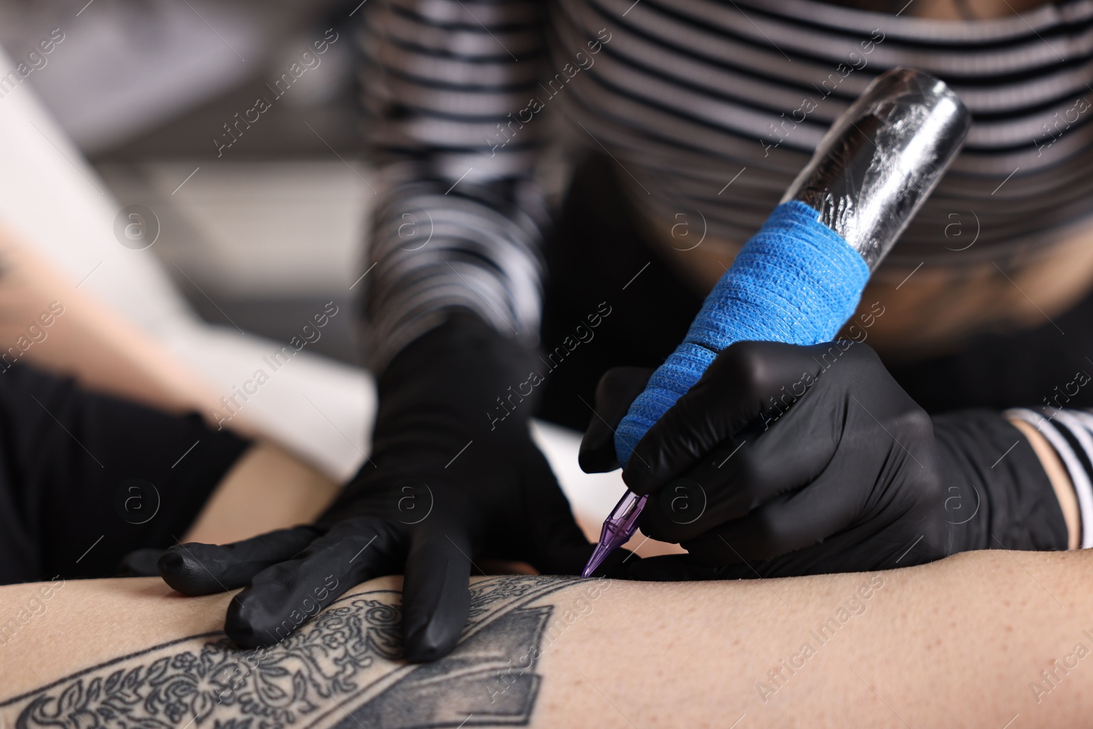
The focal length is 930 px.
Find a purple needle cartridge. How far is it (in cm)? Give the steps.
Position in the image: (617, 529)
Edges: (586, 577), (639, 497)
Apparent size = √((639 − 586)² + (577 − 497)²) = 96 px
True size ≈ 2.5 cm
Depth = focal length × true size ÷ apparent size = 930 × 2.5 ÷ 96 = 24.2 cm
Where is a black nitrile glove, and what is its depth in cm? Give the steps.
Position in the image: (820, 469)
Edges: (584, 446), (1053, 492)
Apparent size = √((1053 − 584)² + (492 − 446)²) = 471 px
True size ≈ 11.3 cm
Depth = focal length × true size ÷ apparent size = 930 × 11.3 ÷ 471 = 22.3 cm
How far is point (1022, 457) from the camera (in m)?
0.272
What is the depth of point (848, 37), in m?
0.319
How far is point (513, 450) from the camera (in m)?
0.297
